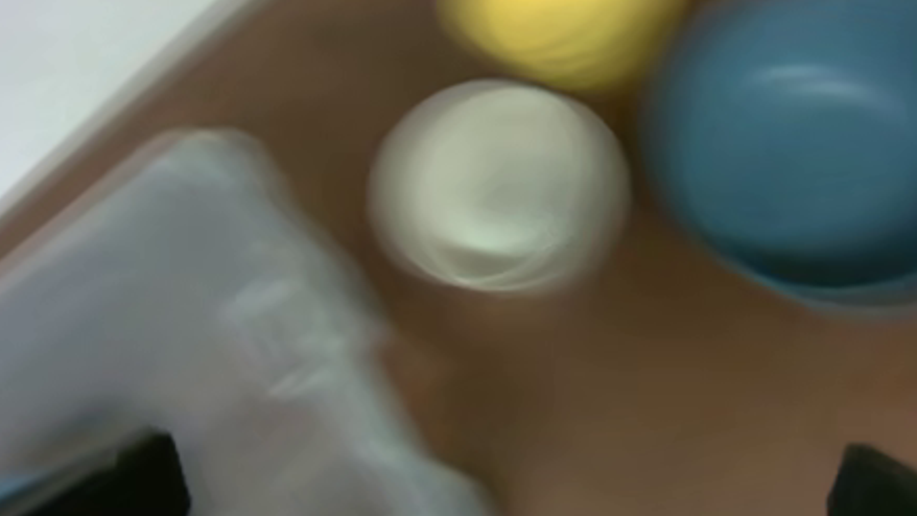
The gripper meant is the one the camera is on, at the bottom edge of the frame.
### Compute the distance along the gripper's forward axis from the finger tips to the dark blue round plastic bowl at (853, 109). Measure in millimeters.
304

